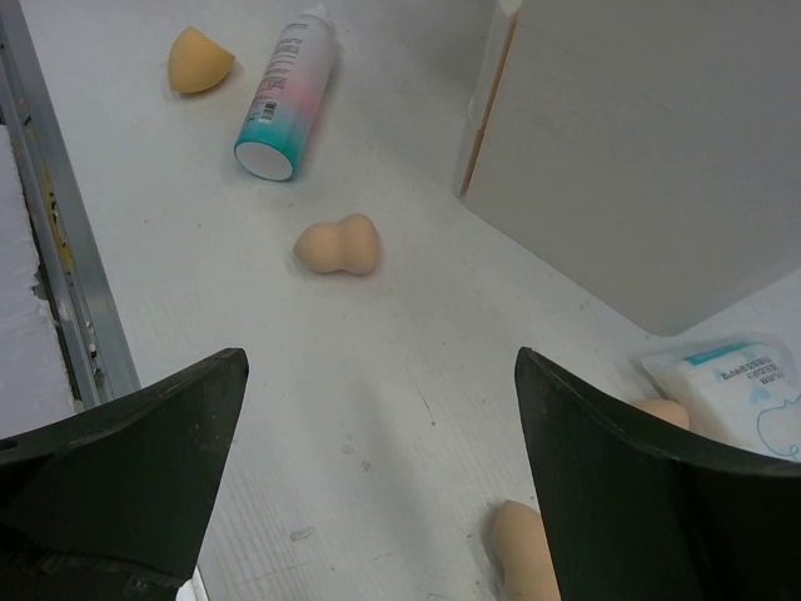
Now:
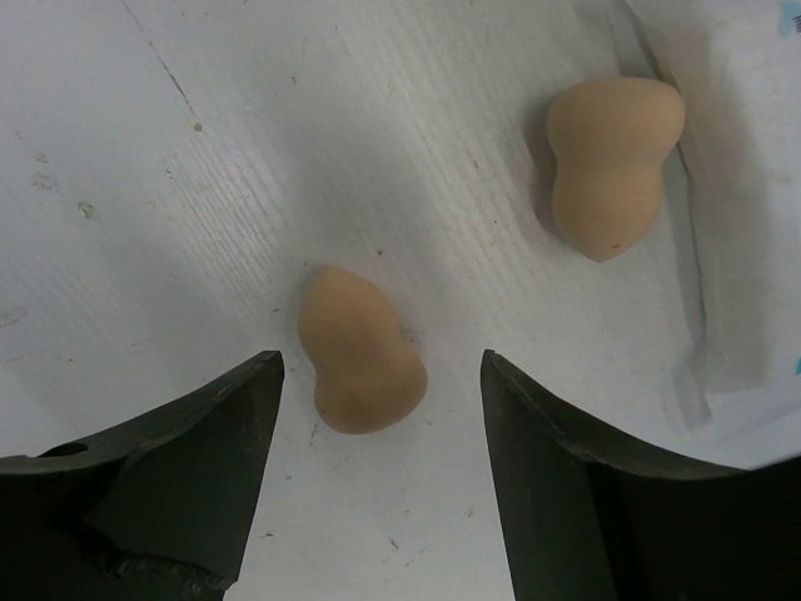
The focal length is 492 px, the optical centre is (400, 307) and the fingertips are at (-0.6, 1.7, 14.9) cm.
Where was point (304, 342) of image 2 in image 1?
[491, 555]
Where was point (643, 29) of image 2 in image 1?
[653, 378]
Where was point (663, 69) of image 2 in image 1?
[669, 395]
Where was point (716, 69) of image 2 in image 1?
[695, 394]
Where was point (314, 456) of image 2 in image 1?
out of view
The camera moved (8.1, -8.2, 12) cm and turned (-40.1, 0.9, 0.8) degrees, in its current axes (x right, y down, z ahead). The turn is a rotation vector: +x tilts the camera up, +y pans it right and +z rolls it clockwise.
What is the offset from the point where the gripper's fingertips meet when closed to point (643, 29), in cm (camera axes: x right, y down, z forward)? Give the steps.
Same point in image 1: (653, 378)
Lens distortion: small
Without the rotation = (653, 378) rotated by (40.1, -0.9, -0.8) degrees = (683, -3)
Disparity in x = 683 - 643 = 40 px
Pixels from centre = 683 - 400 = 283 px
Depth = (focal length × move right - pixels from centre × move ahead) / disparity = (492 × 8.1 - 283 × 12) / 40 = (3985.2 - 3396) / 40 = 589.2 / 40 = 14.7 cm
Right of the camera ≈ 7.3 cm
Down from the camera ≈ -8.4 cm
Offset = (right, down, depth) - fingertips = (7.3, -8.4, 14.7) - (-0.6, 1.7, 14.9) = (7.9, -10.1, -0.2) cm
Would the fingertips close on that exact spot? no
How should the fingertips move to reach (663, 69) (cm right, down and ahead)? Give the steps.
Same point in image 1: (669, 395)
Lens distortion: too large to triangulate
Depth by eye ≈ 14.4 cm
Right of the camera ≈ 7.8 cm
Down from the camera ≈ -7.1 cm
Offset = (right, down, depth) - fingertips = (7.8, -7.1, 14.4) - (-0.6, 1.7, 14.9) = (8.4, -8.8, -0.5) cm
Would the fingertips close on that exact spot? no
